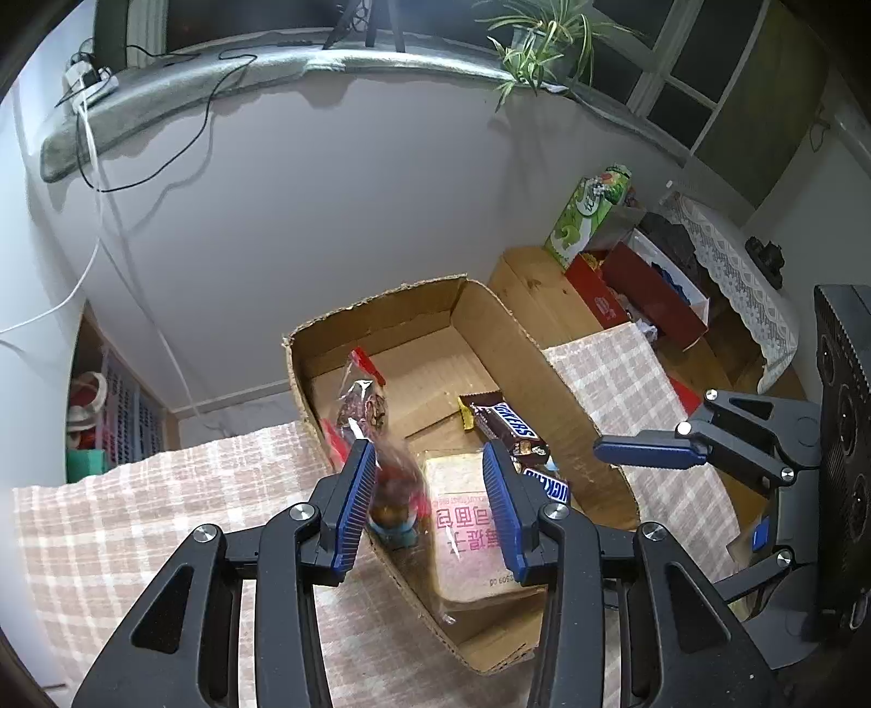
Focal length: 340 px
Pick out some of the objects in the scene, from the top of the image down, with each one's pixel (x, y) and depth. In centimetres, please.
1. green carton: [593, 199], 67.9 cm
2. cardboard box: [637, 240], 70.0 cm
3. red box: [623, 269], 68.0 cm
4. red box: [588, 283], 75.9 cm
5. cardboard box: [433, 343], 30.4 cm
6. brown Snickers bar: [490, 411], 24.3 cm
7. red plastic snack bag: [399, 504], 17.5 cm
8. packaged bread: [467, 569], 17.4 cm

